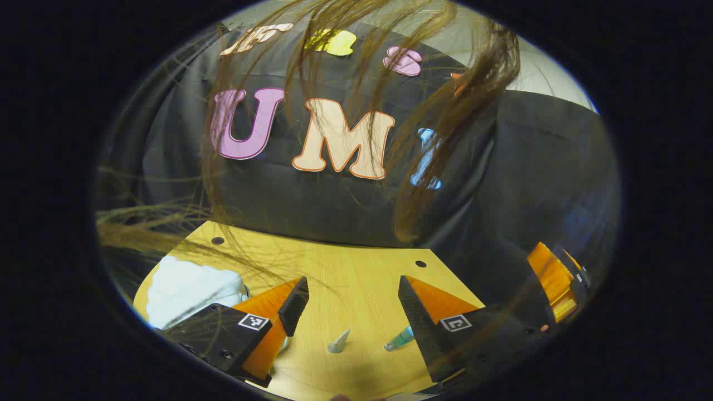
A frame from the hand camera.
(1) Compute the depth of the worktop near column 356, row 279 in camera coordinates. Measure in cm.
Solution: Around 58 centimetres.
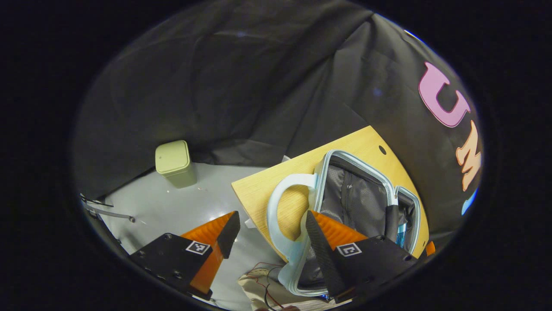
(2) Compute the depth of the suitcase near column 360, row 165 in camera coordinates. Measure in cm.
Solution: Around 25 centimetres.
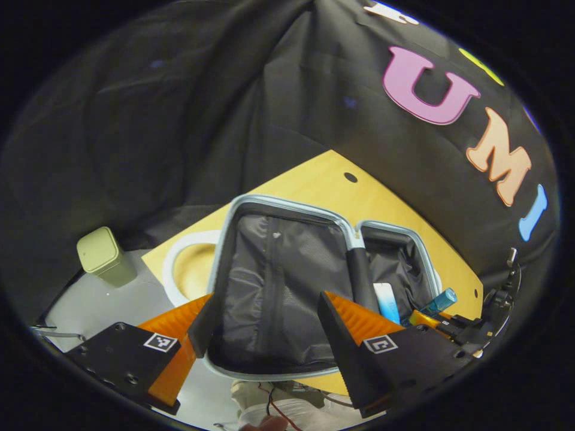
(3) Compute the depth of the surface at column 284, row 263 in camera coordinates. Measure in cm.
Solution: Around 27 centimetres.
